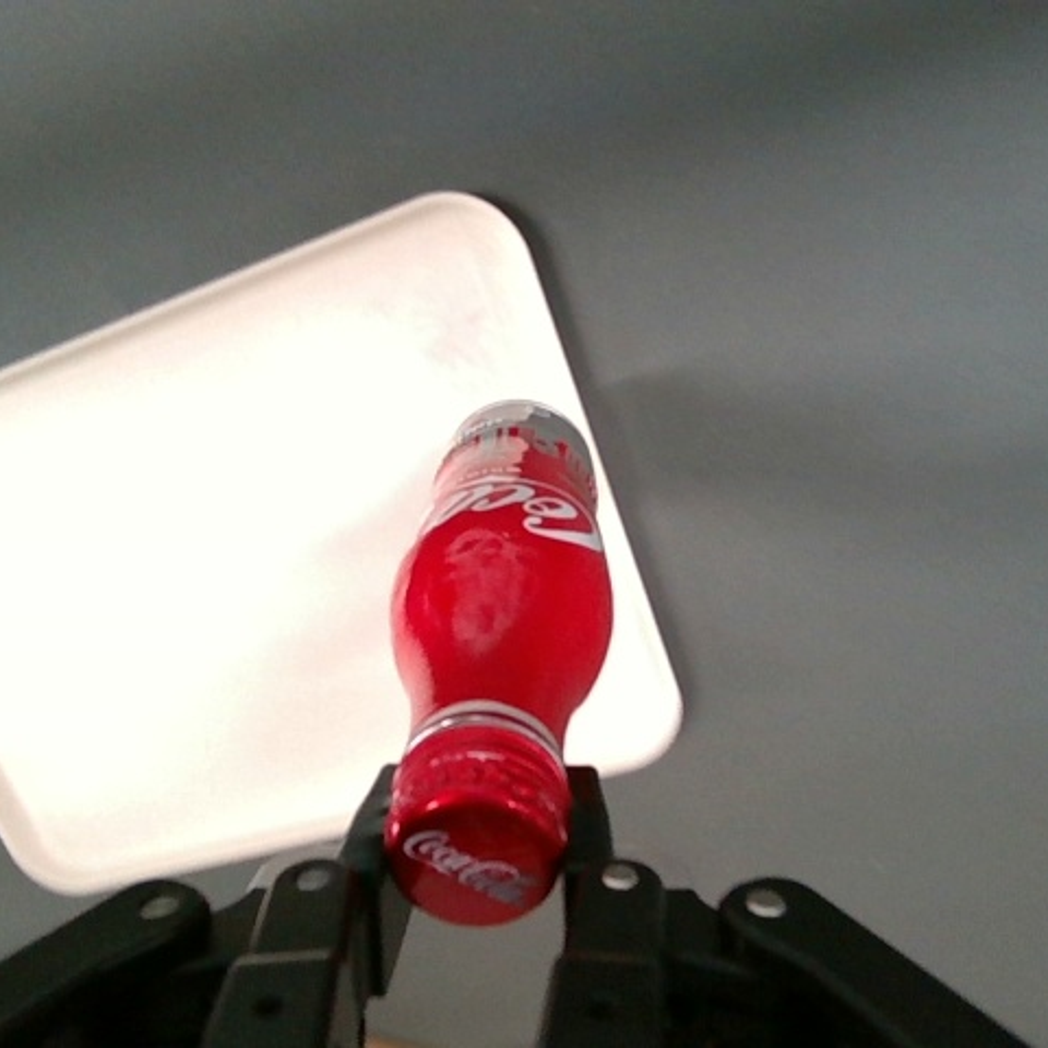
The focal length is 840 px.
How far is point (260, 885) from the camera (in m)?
0.11
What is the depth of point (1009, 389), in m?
0.33
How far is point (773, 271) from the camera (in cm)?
33.0
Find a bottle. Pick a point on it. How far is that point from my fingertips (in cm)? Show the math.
Where the fingertips would meet: at (477, 814), depth ≈ 15.5 cm
Bottle: at (503, 590), depth ≈ 16.7 cm
Ahead = object depth − fingertip depth = 16.7 − 15.5 = 1.2 cm
Right of the fingertips ≈ 0.4 cm
Down from the fingertips ≈ -4.0 cm
Distance = √(ahead² + right² + down²) = √(1.2² + 0.4² + (-4.0)²) = 4.2 cm
